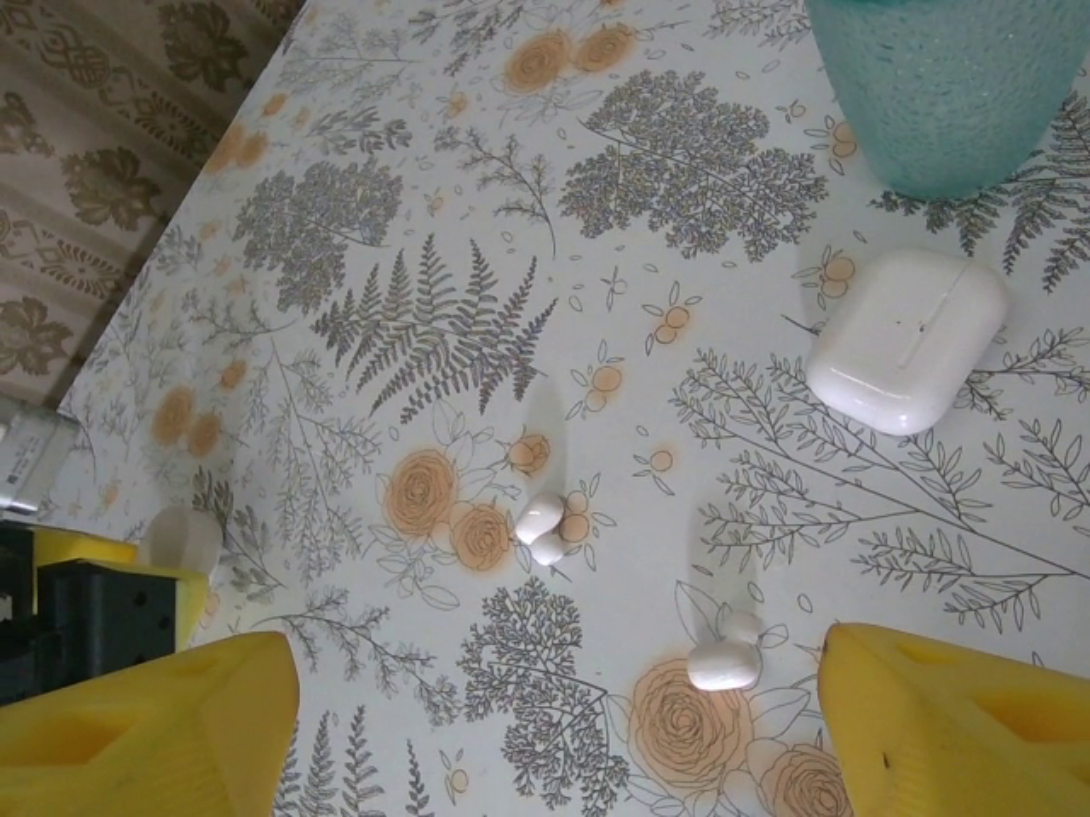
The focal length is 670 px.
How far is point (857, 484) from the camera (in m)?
0.213
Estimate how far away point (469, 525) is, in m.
0.281
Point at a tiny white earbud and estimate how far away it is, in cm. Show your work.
Position in the image: (542, 511)
Edges: (518, 538), (559, 497)
Apparent size = sqrt((559 - 518)^2 + (538 - 497)^2) = 58 px
True size ≈ 2.2 cm
Depth = focal length * true size / apparent size = 670 * 2.2 / 58 = 25.4 cm
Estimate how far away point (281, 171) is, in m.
0.450
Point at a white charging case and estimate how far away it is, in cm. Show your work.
Position in the image: (922, 314)
Edges: (856, 418), (956, 257)
Apparent size = sqrt((956 - 856)^2 + (418 - 257)^2) = 190 px
True size ≈ 5.7 cm
Depth = focal length * true size / apparent size = 670 * 5.7 / 190 = 20.1 cm
